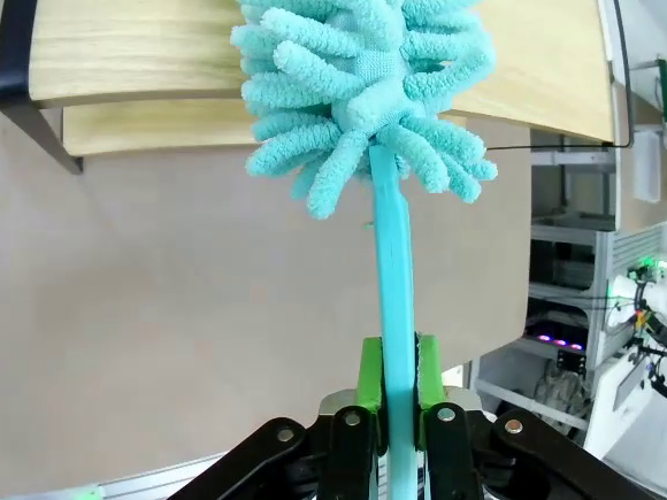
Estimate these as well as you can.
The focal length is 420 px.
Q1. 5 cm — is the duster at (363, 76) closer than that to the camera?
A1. No.

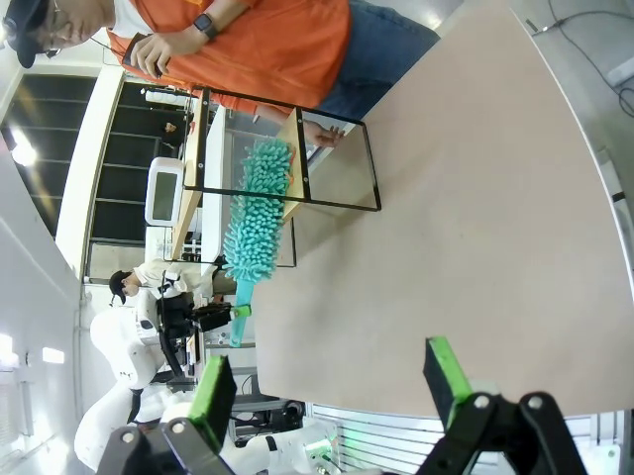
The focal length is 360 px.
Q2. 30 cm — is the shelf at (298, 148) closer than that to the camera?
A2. No.

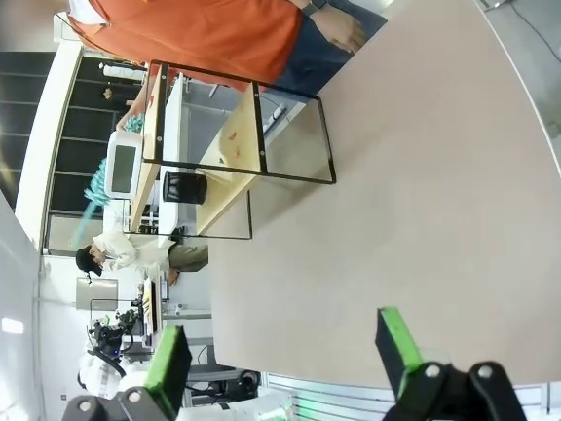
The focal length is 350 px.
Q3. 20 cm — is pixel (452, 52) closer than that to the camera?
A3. No.

